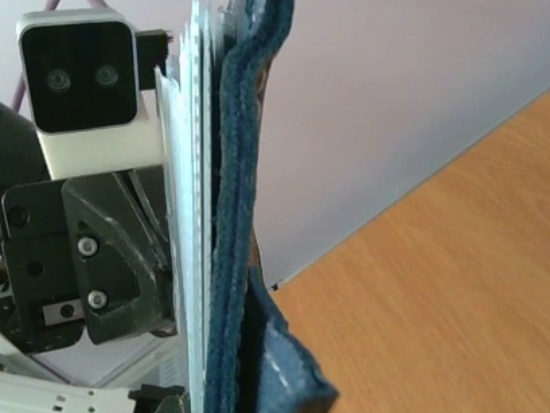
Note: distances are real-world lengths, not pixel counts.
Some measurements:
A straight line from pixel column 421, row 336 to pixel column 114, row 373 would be 50.0 centimetres long.
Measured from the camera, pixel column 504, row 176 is 61.5 centimetres away.
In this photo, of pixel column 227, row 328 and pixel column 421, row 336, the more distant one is pixel column 421, row 336.
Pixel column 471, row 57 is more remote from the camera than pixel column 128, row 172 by 51.2 centimetres.
